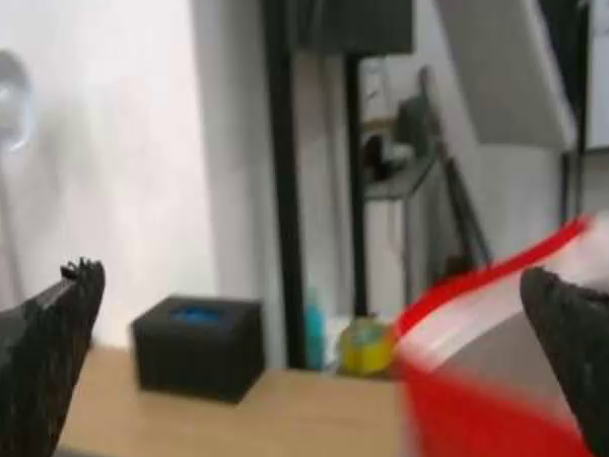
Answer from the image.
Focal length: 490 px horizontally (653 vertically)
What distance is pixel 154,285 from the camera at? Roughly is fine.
94 cm.

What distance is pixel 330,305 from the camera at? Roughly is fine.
130 cm.

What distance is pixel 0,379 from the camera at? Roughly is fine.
8 cm.

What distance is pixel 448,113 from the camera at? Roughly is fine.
282 cm.

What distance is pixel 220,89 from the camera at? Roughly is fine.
89 cm.

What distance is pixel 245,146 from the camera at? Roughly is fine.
96 cm.

